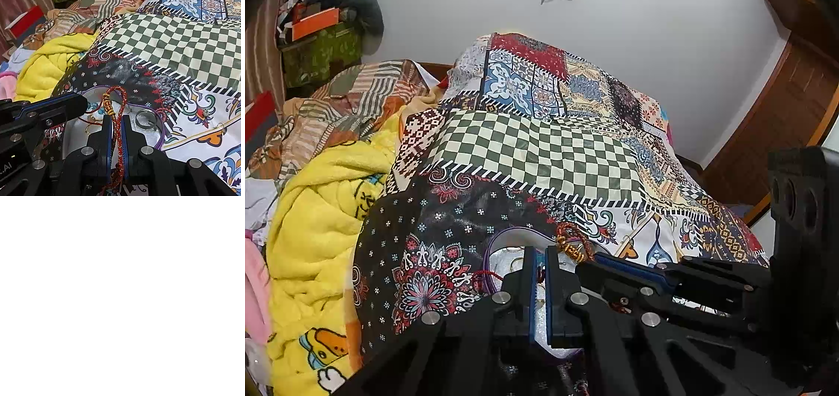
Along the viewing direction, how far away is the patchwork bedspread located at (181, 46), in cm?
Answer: The depth is 21.1 cm.
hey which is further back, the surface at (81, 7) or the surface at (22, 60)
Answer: I think the surface at (81, 7).
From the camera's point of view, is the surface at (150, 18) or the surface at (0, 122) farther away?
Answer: The surface at (150, 18) is further away.
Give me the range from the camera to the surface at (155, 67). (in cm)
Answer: The depth is 21.2 cm.
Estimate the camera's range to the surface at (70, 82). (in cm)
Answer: Looks like 23.0 cm.
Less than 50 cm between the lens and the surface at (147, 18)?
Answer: yes
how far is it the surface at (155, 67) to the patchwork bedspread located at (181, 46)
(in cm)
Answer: It's about 5.4 cm.
